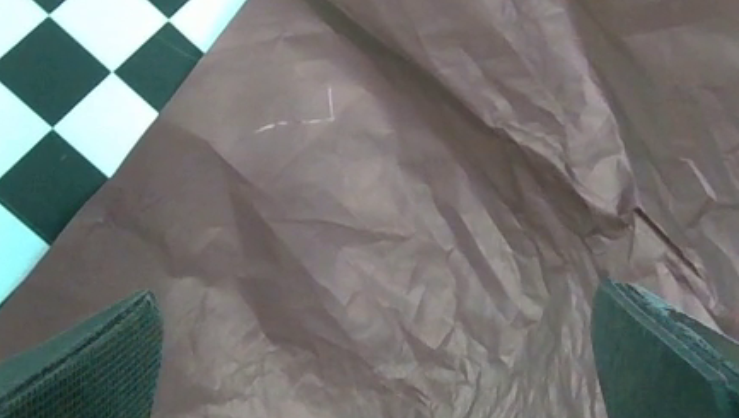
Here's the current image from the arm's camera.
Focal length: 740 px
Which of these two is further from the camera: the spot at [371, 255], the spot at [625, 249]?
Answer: The spot at [625, 249].
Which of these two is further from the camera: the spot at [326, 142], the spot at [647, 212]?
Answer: The spot at [647, 212].
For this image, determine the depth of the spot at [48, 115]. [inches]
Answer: About 12.4 in.
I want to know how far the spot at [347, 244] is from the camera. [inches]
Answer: About 13.4 in.
